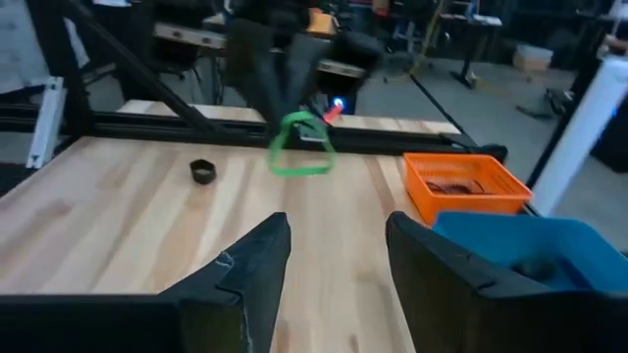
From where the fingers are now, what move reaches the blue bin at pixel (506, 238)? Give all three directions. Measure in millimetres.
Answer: 224 mm right, 153 mm down and 234 mm forward
